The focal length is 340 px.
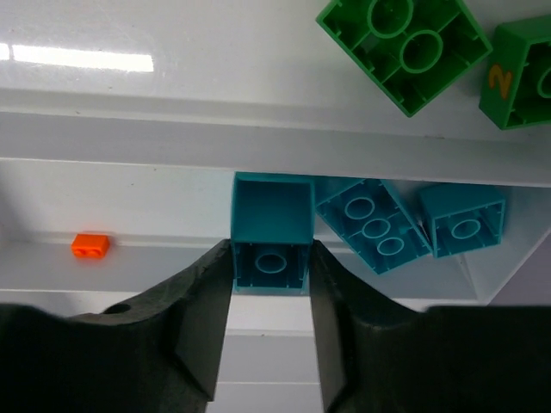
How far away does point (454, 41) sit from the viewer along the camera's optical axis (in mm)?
108

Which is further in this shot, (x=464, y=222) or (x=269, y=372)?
(x=269, y=372)

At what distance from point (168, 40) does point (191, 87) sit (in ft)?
0.059

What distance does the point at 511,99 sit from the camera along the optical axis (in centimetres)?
11.4

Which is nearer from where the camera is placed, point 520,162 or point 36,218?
point 520,162

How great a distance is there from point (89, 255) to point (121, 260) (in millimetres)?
16

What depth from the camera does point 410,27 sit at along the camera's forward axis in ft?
0.337

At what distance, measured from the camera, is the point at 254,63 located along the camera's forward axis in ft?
0.414

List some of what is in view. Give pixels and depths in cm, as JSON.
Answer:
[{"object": "teal brick", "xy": [271, 215], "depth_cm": 13.4}]

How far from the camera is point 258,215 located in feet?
0.439

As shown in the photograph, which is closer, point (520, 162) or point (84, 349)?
point (84, 349)

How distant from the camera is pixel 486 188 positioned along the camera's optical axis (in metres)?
0.152

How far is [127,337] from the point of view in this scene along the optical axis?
51 millimetres

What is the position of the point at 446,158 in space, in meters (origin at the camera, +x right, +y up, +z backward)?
(0.068, 0.019, -0.138)

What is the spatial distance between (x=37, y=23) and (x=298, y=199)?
0.365 ft

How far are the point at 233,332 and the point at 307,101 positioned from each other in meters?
0.192

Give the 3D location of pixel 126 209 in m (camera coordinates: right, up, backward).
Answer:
(-0.080, -0.002, -0.173)

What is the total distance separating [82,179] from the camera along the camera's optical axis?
0.523 feet
